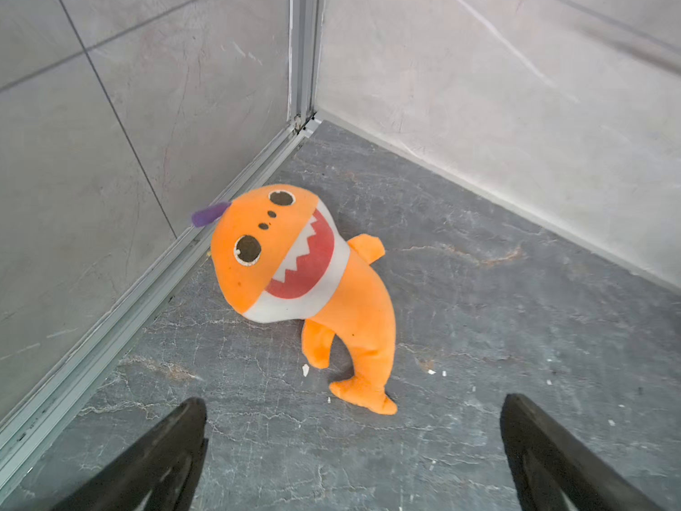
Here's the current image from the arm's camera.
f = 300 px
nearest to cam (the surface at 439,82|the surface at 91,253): the surface at 91,253
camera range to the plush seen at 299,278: 26.0cm
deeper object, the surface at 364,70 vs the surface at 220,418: the surface at 364,70
